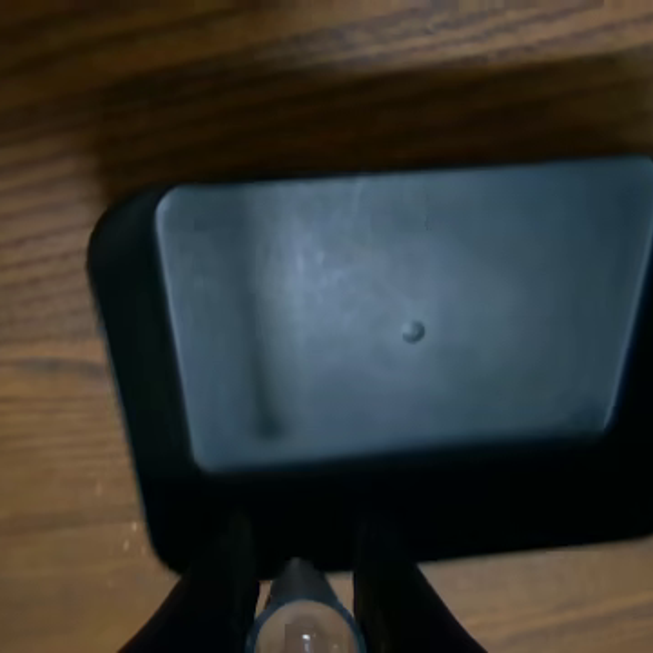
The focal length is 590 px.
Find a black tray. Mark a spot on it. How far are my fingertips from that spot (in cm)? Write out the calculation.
Where the fingertips would meet: at (302, 545), depth ≈ 9.6 cm
Black tray: at (436, 347), depth ≈ 20.6 cm
Ahead = object depth - fingertip depth = 20.6 - 9.6 = 11.0 cm
Right of the fingertips ≈ 4.7 cm
Down from the fingertips ≈ -2.9 cm
Distance = √(ahead² + right² + down²) = √(11.0² + 4.7² + (-2.9)²) = 12.3 cm
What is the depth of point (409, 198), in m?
0.18
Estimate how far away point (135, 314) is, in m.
0.17
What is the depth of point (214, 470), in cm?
21.7
